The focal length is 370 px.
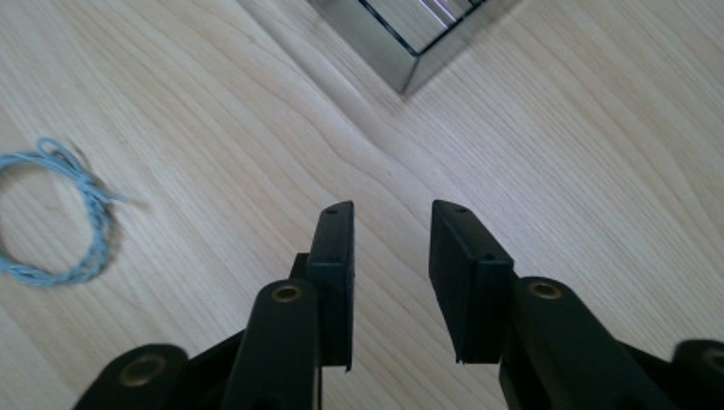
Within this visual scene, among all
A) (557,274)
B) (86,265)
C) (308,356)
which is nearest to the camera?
(308,356)

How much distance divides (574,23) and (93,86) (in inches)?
9.39

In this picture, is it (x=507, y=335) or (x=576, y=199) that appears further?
(x=576, y=199)

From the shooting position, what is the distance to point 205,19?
17.4 centimetres

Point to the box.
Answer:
(410, 40)

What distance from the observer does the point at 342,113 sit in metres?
0.174

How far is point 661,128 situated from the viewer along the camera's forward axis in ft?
0.627

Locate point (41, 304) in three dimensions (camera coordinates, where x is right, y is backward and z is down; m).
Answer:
(-0.129, -0.149, 0.041)

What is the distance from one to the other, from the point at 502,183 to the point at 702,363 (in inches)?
5.09

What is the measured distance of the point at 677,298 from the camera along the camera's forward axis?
0.179 meters

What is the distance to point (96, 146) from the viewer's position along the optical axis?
161 millimetres

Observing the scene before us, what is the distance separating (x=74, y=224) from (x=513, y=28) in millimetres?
225

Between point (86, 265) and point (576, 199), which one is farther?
point (576, 199)

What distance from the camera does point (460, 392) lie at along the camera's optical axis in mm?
161

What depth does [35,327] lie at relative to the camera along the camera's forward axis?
148mm

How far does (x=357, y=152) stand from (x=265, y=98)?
0.050m

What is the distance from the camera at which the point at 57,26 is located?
167 millimetres

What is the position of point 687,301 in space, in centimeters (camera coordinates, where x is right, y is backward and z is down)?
(15.8, -17.9, 4.7)
